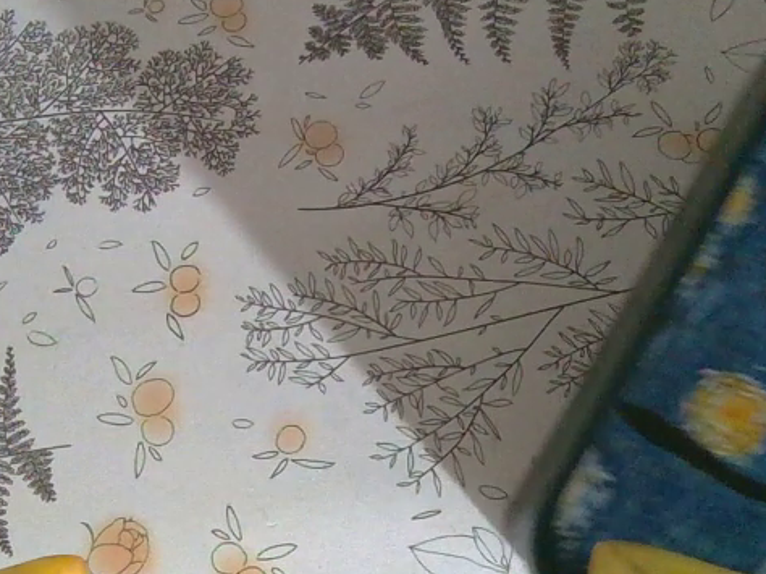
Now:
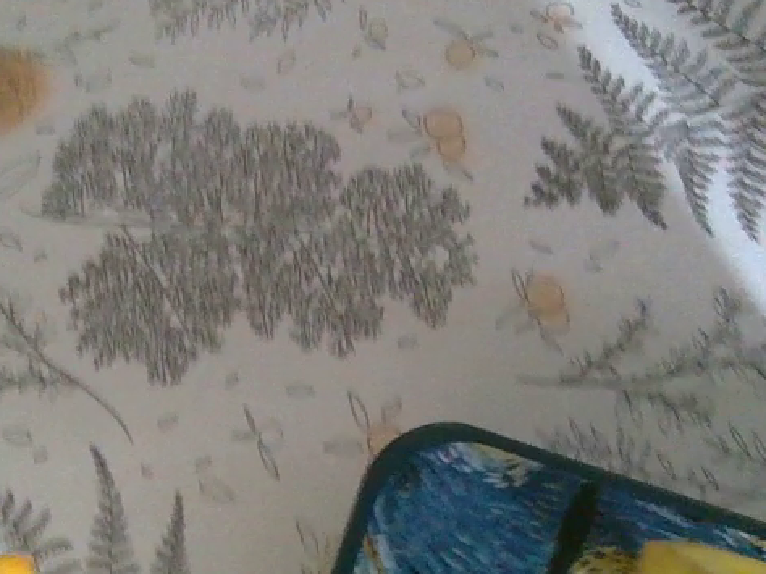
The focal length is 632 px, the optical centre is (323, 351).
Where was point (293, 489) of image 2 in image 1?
[107, 328]
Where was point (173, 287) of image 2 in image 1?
[0, 172]
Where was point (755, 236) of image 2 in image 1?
[508, 59]
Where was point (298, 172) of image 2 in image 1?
[102, 62]
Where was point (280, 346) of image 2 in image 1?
[92, 209]
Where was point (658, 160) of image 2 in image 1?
[417, 7]
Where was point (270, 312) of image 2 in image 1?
[83, 182]
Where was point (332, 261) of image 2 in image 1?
[134, 132]
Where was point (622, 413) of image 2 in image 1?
[395, 226]
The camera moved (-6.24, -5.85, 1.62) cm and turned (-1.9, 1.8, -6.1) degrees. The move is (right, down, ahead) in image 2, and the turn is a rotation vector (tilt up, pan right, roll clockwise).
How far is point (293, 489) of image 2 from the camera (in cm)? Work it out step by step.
In image 1: (107, 328)
Lens distortion: small
With the camera's turn undone = (107, 328) rotated by (1.9, -1.8, 6.1) degrees = (89, 282)
Parallax in y = 282 - 489 = -207 px
Pixels from centre = 282 - 351 = -69 px
Depth = (focal length * move down - pixels from centre * move ahead) / parallax = (632 * (-5.85) - (-69) * 1.62) / (-207) = (-3697.2 - (-111.78)) / (-207) = -3585.42 / (-207) = 17.3 cm
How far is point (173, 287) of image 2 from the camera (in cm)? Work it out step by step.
In image 1: (0, 172)
Lens distortion: small
With the camera's turn undone = (0, 172) rotated by (1.9, -1.8, 6.1) degrees = (-6, 111)
Parallax in x = -6 - 173 = -179 px
Pixels from centre = -6 - 323 = -329 px
Depth = (focal length * move right - pixels from centre * move ahead) / parallax = (632 * (-6.24) - (-329) * 1.62) / (-179) = (-3943.68 - (-532.98)) / (-179) = -3410.7 / (-179) = 19.1 cm
